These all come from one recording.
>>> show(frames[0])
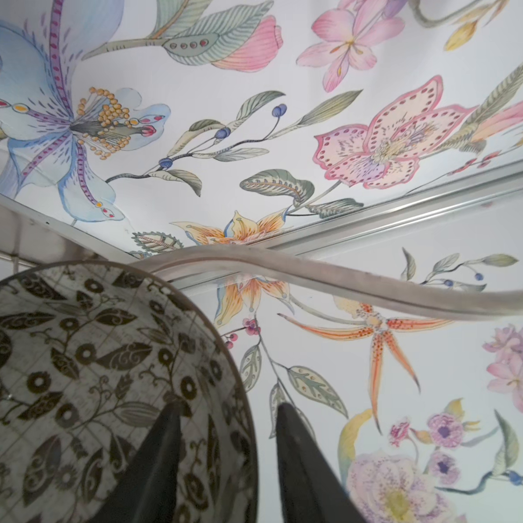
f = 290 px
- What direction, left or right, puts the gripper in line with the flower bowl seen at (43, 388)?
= left
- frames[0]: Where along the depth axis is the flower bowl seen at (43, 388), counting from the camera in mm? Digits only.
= 126
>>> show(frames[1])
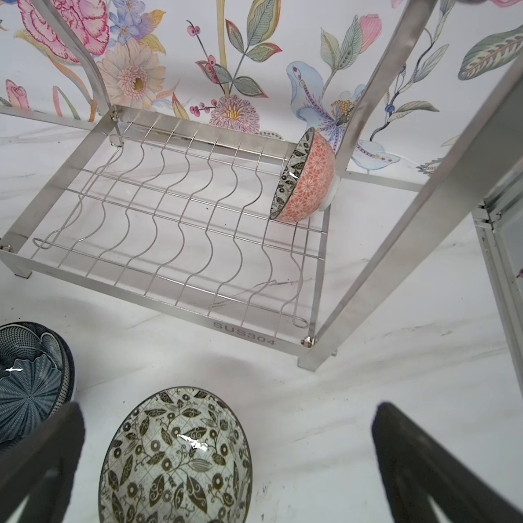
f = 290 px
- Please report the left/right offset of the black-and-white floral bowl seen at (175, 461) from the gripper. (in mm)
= left by 43
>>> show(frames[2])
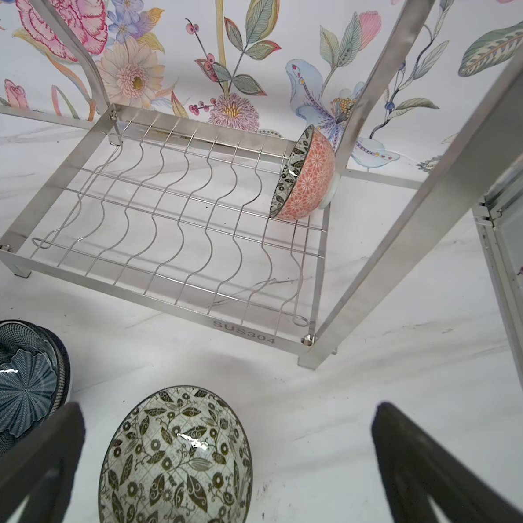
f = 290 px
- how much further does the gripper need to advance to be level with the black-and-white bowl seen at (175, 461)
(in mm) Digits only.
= 97
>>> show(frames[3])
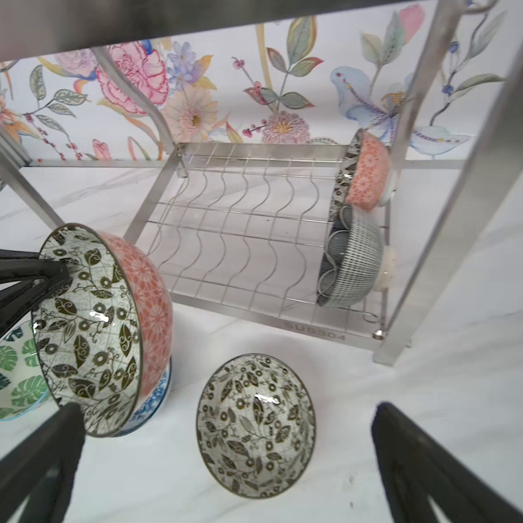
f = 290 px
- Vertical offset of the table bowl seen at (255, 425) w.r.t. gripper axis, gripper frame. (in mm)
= down by 212
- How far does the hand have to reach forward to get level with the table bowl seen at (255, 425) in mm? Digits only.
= 141
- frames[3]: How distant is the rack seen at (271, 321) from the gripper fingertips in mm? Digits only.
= 253
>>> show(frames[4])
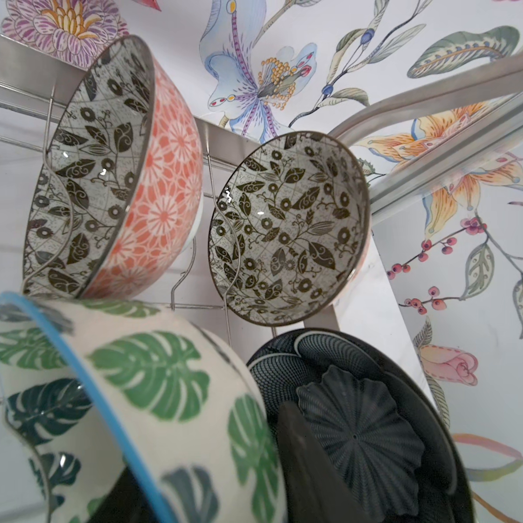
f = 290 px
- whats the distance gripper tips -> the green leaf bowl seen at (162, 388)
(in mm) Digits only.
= 43
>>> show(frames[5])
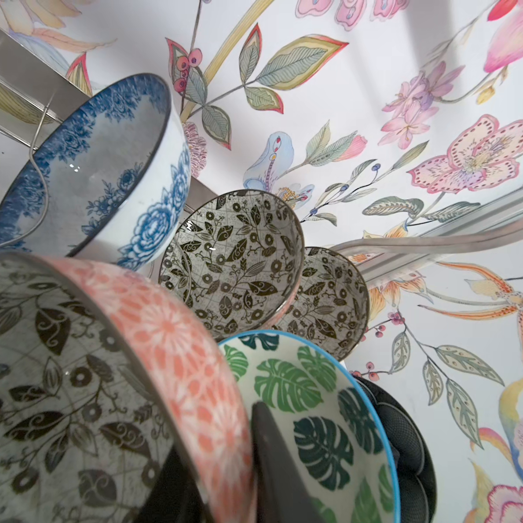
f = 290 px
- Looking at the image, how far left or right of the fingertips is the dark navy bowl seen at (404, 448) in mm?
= right by 141
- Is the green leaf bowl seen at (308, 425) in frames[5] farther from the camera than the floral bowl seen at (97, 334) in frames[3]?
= No.
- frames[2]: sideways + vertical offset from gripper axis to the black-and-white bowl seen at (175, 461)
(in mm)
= left by 43, then down by 194
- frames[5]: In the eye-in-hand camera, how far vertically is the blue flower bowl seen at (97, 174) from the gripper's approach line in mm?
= up by 42
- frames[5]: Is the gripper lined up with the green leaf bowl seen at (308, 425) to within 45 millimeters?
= No.
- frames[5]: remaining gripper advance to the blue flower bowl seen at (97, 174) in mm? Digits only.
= 133
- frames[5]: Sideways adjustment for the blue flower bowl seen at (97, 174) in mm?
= left by 82
